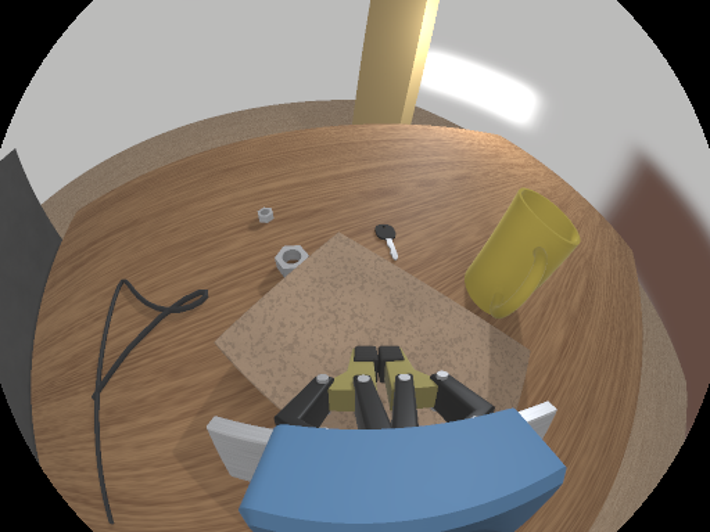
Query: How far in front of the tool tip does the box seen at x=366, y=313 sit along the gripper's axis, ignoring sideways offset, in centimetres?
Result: 2.9 centimetres
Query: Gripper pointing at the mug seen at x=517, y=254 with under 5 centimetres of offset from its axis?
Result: no
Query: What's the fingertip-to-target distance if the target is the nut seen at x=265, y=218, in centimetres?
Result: 18.7 centimetres
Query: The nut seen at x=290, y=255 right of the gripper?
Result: no
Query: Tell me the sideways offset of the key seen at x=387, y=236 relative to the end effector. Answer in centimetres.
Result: 2.1 centimetres to the right
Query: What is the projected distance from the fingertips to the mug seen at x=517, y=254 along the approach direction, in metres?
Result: 0.042 metres
